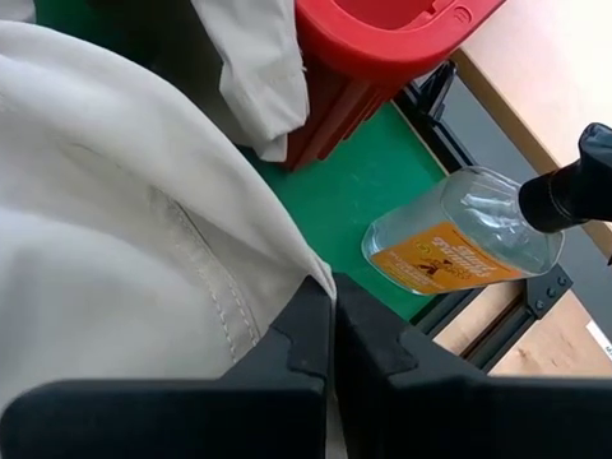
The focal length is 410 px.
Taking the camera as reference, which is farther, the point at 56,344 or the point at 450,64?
the point at 450,64

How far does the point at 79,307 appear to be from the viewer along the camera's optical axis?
5.73 inches

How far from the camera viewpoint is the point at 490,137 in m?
0.473

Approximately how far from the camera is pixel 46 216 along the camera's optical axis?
148mm

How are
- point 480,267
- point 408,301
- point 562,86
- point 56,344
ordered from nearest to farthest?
point 56,344 → point 480,267 → point 408,301 → point 562,86

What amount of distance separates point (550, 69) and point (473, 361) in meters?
0.365

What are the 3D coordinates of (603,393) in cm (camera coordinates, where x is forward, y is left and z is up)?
(3.6, -2.5, -1.4)

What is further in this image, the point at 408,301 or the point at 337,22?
the point at 408,301

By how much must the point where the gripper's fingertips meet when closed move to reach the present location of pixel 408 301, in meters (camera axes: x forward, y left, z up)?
(0.279, -0.091, -0.049)

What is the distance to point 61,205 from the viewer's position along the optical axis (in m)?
0.149

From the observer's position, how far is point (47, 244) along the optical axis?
145 mm

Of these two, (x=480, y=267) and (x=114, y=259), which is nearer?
(x=114, y=259)

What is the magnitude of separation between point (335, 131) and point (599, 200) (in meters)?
0.168

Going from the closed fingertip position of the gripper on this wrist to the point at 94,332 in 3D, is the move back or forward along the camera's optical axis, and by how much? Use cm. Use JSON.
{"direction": "forward", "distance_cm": 3.6}

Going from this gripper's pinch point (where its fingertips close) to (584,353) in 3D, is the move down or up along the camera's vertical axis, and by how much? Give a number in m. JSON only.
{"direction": "down", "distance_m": 0.107}

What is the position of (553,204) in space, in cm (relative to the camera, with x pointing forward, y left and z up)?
(24.3, -14.2, 1.4)

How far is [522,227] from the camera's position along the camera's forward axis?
0.266 metres

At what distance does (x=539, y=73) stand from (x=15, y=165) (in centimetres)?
54.6

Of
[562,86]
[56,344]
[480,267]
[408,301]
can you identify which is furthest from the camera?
[562,86]

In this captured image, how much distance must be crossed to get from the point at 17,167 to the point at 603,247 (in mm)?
538

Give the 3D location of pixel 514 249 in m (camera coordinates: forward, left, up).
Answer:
(0.273, -0.134, -0.013)

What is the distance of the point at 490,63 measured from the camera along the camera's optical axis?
478 mm

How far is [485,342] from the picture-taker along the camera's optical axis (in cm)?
38.9

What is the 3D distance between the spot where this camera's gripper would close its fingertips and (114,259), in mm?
83

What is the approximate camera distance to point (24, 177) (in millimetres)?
151

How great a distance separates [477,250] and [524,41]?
36.3 centimetres

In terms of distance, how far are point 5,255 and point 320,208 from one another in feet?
0.901
